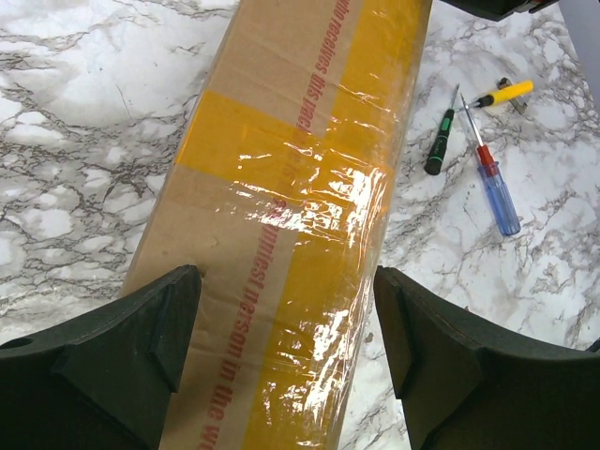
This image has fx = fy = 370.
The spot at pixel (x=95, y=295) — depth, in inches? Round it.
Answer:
11 in
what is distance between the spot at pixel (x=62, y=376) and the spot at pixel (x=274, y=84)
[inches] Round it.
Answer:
7 in
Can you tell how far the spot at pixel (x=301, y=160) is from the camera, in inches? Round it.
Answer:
8 in
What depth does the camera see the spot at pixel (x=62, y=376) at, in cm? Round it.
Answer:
6 cm
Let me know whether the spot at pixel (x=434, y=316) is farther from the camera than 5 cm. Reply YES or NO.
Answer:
YES
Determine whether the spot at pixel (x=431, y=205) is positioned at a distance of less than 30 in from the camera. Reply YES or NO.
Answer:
YES
